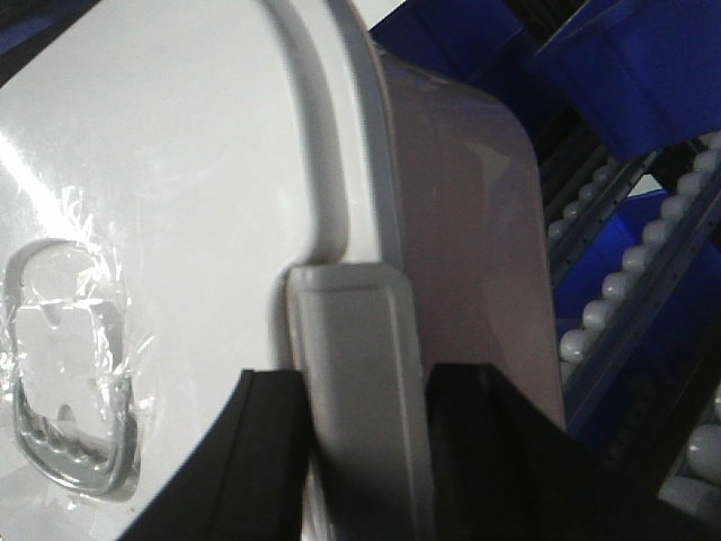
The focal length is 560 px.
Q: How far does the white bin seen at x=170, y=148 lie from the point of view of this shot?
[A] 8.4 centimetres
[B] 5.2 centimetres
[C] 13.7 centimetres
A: C
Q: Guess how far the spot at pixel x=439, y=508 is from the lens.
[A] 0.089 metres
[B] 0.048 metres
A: A
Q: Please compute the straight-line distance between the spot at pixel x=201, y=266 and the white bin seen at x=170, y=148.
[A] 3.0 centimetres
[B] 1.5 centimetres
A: A
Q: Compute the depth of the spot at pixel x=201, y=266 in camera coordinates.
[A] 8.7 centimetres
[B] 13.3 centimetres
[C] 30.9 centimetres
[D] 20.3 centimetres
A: B
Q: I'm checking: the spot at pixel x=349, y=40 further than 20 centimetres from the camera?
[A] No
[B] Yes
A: A
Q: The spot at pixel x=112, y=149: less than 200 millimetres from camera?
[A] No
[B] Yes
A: B
